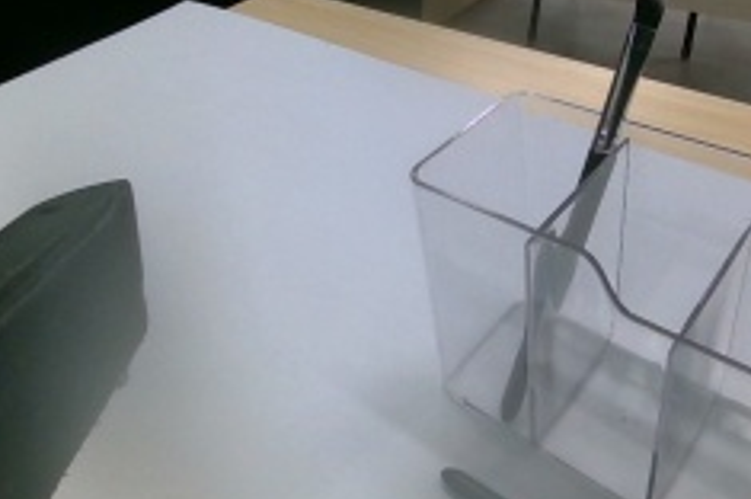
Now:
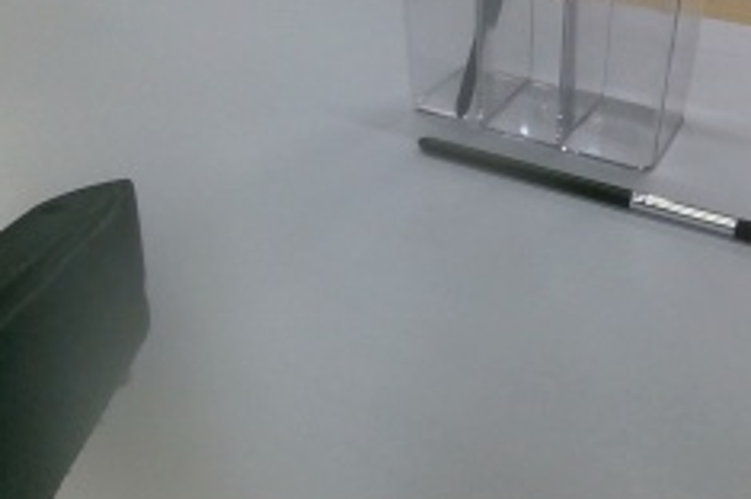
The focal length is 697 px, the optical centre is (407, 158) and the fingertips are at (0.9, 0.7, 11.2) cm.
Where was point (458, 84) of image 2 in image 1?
[509, 358]
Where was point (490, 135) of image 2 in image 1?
[545, 462]
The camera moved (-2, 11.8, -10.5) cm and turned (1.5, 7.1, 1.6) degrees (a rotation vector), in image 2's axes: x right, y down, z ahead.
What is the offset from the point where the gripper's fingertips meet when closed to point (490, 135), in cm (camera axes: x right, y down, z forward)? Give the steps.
Match in image 1: (545, 462)
Lens distortion: small
Without the rotation = (545, 462) rotated by (-1.5, -7.1, -1.6) degrees = (467, 476)
Shift in y = 476 − 135 = 341 px
Pixels from centre = 476 − 158 = 318 px
Depth = (focal length × move down − pixels from centre × move ahead) ÷ shift = (697 × 11.8 − 318 × (-10.5)) ÷ 341 = (8224.6 − (-3339)) ÷ 341 = 11563.6 ÷ 341 = 33.9 cm
Right of the camera = (x − centre x) × depth ÷ focal length = (490 − 407) × 33.9 ÷ 697 = 4.0 cm
Down from the camera = (y − centre y) × depth ÷ focal length = (135 − 158) × 33.9 ÷ 697 = -1.1 cm
Offset = (right, down, depth) − fingertips = (4.0, -1.1, 33.9) − (0.9, 0.7, 11.2) = (3.1, -1.8, 22.7) cm
Between the fingers? no
